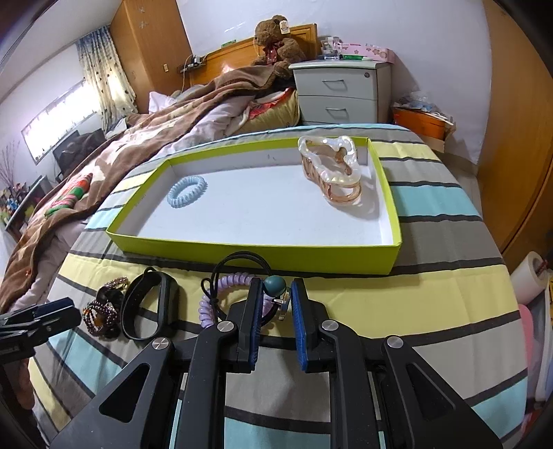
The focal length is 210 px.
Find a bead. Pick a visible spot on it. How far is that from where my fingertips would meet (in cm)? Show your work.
Where the fingertips would meet: at (276, 290), depth ~ 12.9 cm
Bead: at (273, 284), depth ~ 11.7 cm
Ahead = object depth - fingertip depth = 11.7 - 12.9 = -1.2 cm
Right of the fingertips ~ -0.2 cm
Down from the fingertips ~ -0.7 cm
Distance = sqrt(ahead**2 + right**2 + down**2) = sqrt((-1.2)**2 + (-0.2)**2 + (-0.7)**2) = 1.4 cm
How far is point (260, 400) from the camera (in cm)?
9.4
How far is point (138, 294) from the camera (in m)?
0.15
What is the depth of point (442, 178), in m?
0.18
